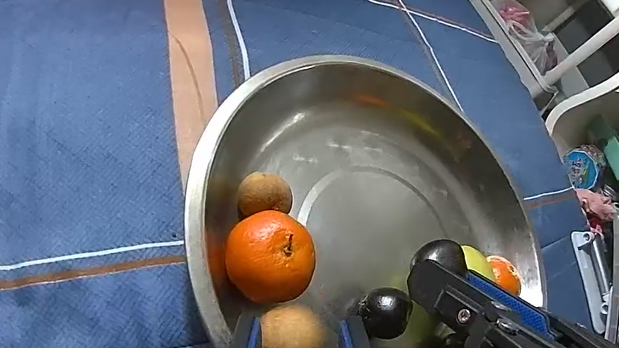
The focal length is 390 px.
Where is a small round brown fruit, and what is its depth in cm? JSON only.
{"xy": [262, 192], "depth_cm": 17.5}
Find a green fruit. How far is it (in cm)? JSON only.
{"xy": [476, 260], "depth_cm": 19.6}
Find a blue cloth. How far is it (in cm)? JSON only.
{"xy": [17, 78], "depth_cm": 15.5}
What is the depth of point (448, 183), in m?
0.26
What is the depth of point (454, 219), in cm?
25.2
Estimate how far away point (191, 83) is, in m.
0.20
